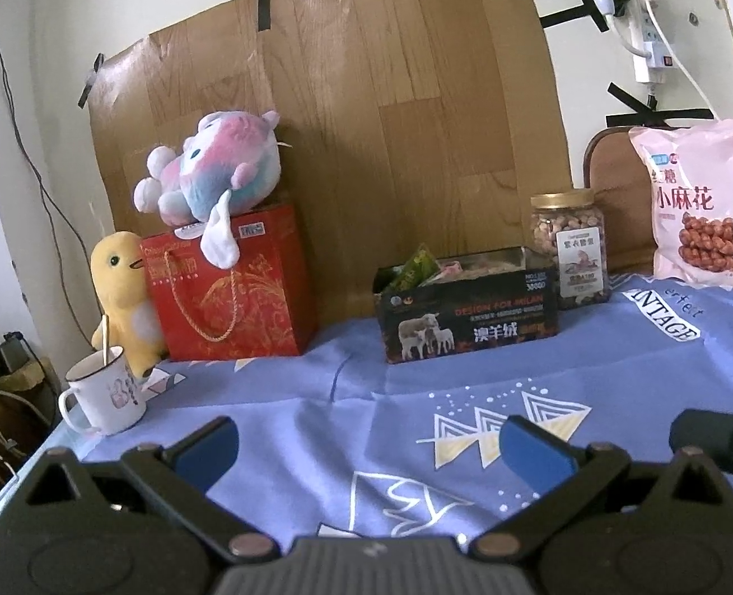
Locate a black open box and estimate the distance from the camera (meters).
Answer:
(468, 311), 0.440 meters

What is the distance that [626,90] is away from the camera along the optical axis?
488mm

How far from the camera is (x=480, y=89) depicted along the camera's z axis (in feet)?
1.689

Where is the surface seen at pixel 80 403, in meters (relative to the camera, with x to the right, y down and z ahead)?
(-0.347, 0.123, 0.407)

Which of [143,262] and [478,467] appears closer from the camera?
[478,467]

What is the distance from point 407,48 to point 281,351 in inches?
17.68

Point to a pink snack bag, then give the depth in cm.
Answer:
[712,202], 39.9 cm

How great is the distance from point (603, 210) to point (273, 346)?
0.515 metres

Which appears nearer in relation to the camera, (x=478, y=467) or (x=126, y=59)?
(x=478, y=467)

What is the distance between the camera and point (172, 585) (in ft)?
0.148

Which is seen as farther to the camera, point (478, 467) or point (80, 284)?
point (80, 284)

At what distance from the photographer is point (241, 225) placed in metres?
0.493

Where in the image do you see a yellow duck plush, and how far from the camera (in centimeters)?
[122, 297], 53.3 centimeters

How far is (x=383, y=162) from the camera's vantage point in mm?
571

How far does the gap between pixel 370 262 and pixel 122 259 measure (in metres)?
0.370

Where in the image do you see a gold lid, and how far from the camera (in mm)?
(564, 201), 484 mm

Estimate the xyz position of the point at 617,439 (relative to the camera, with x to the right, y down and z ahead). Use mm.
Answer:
(192, 106, 263)

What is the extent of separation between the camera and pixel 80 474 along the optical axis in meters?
0.069

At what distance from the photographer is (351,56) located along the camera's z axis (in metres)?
0.516

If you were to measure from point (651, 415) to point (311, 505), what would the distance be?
0.280m

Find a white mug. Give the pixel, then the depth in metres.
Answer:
(103, 395), 0.406 metres

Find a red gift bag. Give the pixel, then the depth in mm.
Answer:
(232,286), 520 mm

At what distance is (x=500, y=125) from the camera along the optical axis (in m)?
0.533
